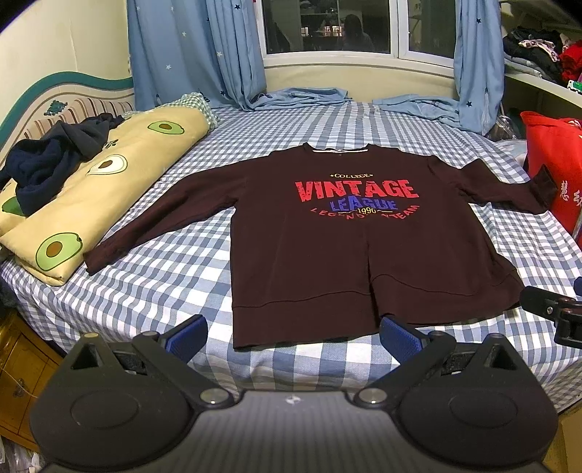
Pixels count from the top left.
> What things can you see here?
I can see a bed, a checkered sheet, a dark sweatshirt, a yellow avocado-print blanket, dark clothing, blue curtains, a window, a red bag and a black gripper.
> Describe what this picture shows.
A dark brown sweatshirt with printed lettering is spread out on a bed with a checkered sheet, in front of a window with blue curtains, with a black gripper at the bottom of the view.
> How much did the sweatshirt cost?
I can't tell the price of the sweatshirt from the photo.
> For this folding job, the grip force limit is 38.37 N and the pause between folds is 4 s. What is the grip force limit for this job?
The grip force limit is 38.37 N.
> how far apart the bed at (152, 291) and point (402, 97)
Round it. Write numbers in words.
One hundred sixty-one centimetres
